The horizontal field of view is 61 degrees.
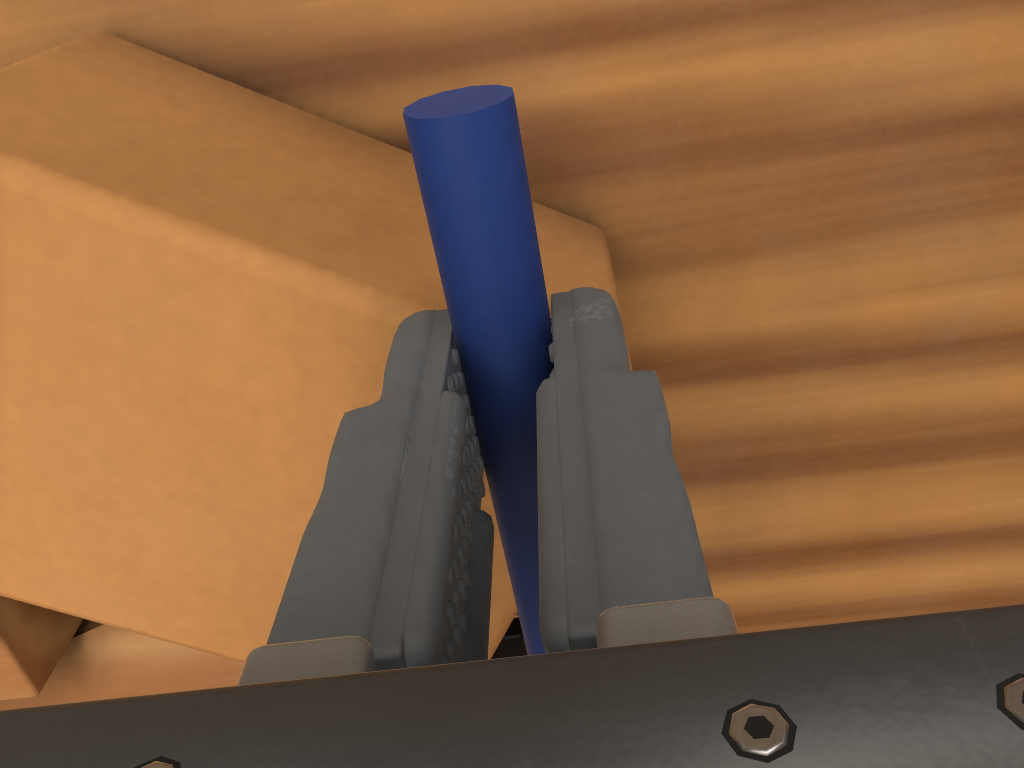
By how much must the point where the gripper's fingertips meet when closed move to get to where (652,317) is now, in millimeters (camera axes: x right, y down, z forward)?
(46, -20, 136)

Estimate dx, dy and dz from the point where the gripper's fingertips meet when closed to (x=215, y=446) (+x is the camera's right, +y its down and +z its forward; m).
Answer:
(-0.068, 0.017, 0.043)

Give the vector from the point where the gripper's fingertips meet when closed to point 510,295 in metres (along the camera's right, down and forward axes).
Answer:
(-0.001, -0.011, -0.025)

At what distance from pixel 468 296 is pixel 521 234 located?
1.2 centimetres

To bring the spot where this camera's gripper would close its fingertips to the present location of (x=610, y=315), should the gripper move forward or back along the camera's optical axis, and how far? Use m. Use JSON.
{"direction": "back", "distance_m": 0.019}

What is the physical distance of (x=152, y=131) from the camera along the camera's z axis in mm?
201

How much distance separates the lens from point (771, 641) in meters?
0.064

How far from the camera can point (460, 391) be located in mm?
139

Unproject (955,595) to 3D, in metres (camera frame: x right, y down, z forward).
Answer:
(0.179, 0.085, 0.351)

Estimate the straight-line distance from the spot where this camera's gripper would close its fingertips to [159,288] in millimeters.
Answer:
78

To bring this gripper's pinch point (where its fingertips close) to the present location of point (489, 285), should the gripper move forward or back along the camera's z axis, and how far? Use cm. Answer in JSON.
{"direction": "back", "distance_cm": 2.6}

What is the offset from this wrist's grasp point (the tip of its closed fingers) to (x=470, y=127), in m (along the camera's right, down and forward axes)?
(-0.006, -0.031, -0.038)

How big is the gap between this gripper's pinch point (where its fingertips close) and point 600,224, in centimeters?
13.1

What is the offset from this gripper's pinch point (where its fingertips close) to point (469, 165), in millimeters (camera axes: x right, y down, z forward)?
(-7, -27, -35)

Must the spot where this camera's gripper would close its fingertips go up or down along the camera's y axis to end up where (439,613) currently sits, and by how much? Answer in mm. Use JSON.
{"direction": "down", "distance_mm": 26}

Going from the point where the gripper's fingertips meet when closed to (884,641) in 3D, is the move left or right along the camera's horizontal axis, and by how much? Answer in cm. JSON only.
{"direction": "right", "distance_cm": 2.6}

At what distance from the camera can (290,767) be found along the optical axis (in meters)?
0.062

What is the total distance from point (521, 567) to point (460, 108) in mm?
82

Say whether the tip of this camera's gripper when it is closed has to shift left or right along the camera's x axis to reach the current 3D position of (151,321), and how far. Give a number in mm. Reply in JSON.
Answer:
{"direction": "left", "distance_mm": 75}
